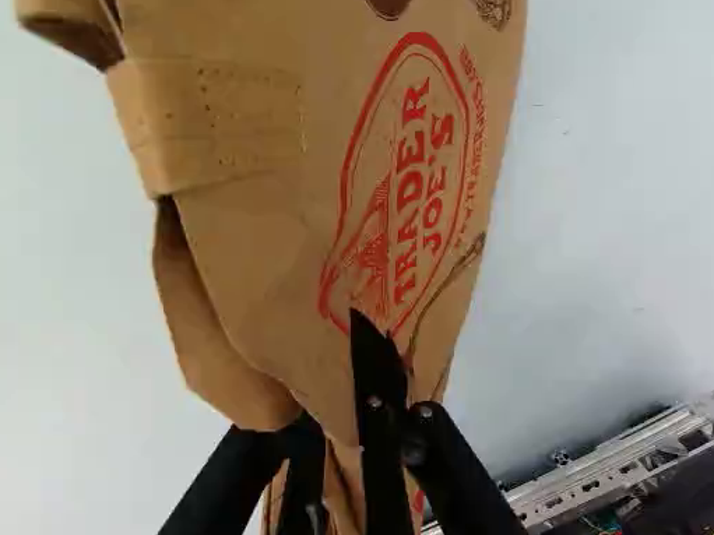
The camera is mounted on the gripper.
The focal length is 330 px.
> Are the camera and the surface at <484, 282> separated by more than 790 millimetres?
No.
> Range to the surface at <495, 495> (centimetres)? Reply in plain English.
The surface at <495, 495> has a depth from the camera of 9.7 centimetres.
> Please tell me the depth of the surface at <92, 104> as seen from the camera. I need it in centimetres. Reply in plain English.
The z-distance from the camera to the surface at <92, 104> is 32.4 centimetres.
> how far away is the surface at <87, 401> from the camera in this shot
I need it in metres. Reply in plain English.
The surface at <87, 401> sits 0.455 metres from the camera.
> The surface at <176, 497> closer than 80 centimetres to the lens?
Yes.
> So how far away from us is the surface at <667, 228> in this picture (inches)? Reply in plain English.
The surface at <667, 228> sits 15.2 inches from the camera.
